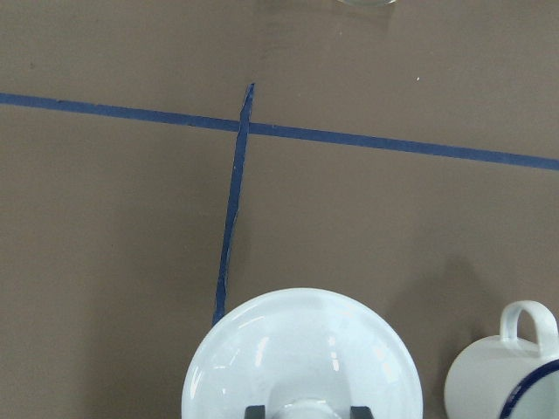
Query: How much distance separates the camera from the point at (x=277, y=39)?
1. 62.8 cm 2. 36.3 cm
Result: 2.
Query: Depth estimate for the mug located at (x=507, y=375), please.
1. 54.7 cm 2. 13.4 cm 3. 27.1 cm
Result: 3.
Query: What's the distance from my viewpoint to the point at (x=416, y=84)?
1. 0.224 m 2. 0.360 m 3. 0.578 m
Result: 2.
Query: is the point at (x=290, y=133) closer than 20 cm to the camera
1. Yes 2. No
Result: 2.
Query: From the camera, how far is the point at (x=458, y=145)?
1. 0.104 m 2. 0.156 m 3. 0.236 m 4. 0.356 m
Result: 4.
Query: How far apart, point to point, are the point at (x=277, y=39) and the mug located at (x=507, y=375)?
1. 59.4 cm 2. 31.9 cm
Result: 2.
